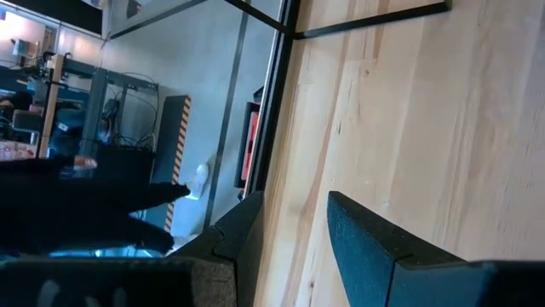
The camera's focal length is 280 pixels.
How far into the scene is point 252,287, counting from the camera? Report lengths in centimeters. 8.0 cm.
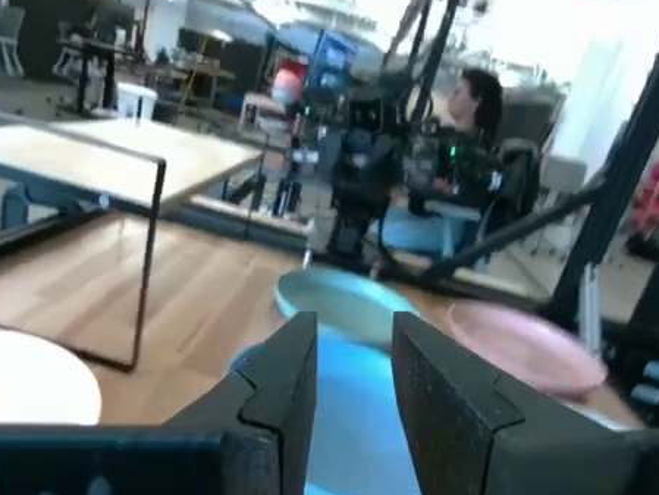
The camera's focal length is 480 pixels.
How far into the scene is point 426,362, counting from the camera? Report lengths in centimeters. 8.3 cm.
